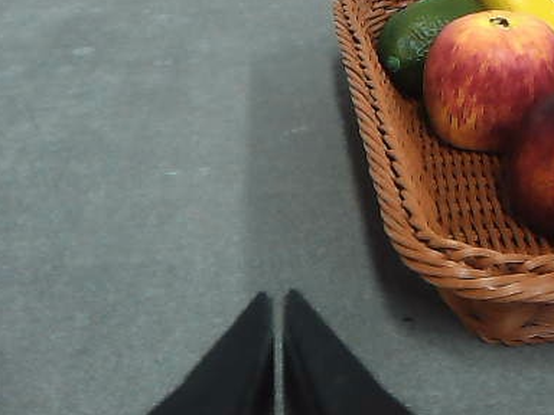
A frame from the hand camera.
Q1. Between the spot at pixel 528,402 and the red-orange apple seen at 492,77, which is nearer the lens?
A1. The red-orange apple seen at 492,77 and the spot at pixel 528,402 differ in depth, and the closer of them is the spot at pixel 528,402.

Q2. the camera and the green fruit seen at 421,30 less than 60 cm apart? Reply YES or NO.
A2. YES.

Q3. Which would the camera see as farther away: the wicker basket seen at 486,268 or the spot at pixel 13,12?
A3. Measured from the camera, the farther of the wicker basket seen at 486,268 and the spot at pixel 13,12 is the spot at pixel 13,12.

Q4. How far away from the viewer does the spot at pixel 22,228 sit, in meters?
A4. The spot at pixel 22,228 is at a depth of 0.339 m.

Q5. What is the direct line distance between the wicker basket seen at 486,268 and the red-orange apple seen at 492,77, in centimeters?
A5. The segment joining the wicker basket seen at 486,268 and the red-orange apple seen at 492,77 has a length of 13.5 cm.

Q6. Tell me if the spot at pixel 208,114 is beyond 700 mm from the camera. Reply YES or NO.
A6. NO.

